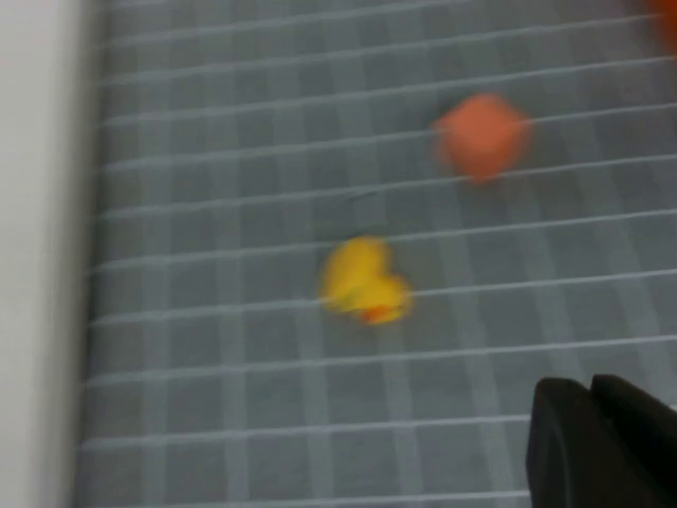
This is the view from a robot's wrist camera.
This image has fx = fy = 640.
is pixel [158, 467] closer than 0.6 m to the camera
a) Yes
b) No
a)
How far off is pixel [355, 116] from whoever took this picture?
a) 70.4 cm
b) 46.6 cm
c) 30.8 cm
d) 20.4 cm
b)
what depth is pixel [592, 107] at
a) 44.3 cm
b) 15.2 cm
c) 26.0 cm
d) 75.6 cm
a)
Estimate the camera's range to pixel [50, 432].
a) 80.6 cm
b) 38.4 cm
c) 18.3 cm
b)
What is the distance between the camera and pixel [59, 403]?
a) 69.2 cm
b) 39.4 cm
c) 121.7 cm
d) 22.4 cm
b)
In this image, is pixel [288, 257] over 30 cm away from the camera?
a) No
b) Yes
b)
